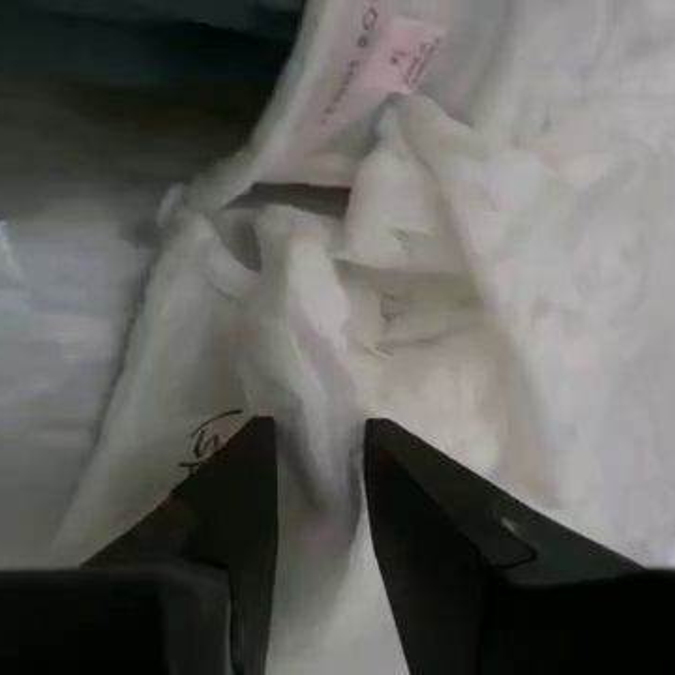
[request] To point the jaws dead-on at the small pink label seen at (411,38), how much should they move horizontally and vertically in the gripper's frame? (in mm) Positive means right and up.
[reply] 19, 71
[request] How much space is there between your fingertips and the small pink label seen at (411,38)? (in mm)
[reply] 83
